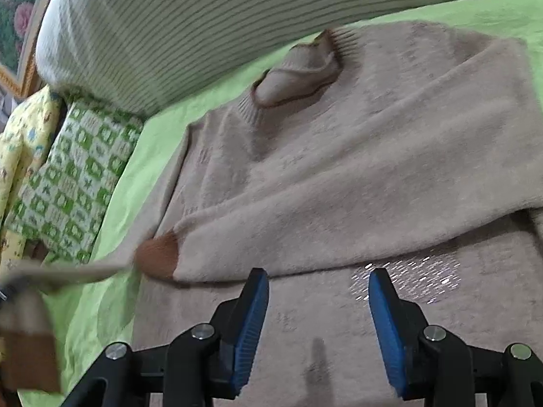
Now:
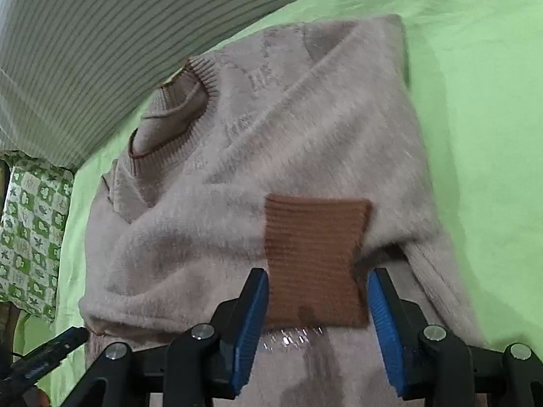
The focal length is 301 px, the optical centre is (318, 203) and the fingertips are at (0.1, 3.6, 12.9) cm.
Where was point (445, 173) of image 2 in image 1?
out of view
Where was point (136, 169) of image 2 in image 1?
[257, 118]
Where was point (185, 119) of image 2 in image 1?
[315, 83]
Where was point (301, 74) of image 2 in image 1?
[448, 67]
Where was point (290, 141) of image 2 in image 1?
[439, 121]
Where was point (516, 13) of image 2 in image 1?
out of view
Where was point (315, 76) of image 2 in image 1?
[462, 72]
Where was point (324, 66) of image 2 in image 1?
[470, 66]
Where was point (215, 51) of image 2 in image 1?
[358, 28]
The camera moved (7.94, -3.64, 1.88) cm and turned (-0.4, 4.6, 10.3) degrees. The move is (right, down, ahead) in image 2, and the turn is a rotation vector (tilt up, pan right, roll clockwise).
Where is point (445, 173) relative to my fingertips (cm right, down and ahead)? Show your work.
Same point in image 1: out of view, so can't triangulate
Depth ≈ 14.7 cm
Right of the camera ≈ 6.6 cm
Down from the camera ≈ -1.5 cm
Offset = (right, down, depth) - fingertips = (6.6, -1.5, 14.7) - (0.1, 3.6, 12.9) = (6.5, -5.1, 1.8) cm
If I closed now, would that point be between the fingertips? no
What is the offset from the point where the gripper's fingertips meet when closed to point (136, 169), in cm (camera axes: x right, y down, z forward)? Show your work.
Same point in image 1: (257, 118)
Lens distortion: too large to triangulate
Depth ≈ 25.2 cm
Right of the camera ≈ -17.7 cm
Down from the camera ≈ -3.2 cm
Offset = (right, down, depth) - fingertips = (-17.7, -3.2, 25.2) - (0.1, 3.6, 12.9) = (-17.8, -6.8, 12.3) cm
If I closed now, would that point be between the fingertips? no
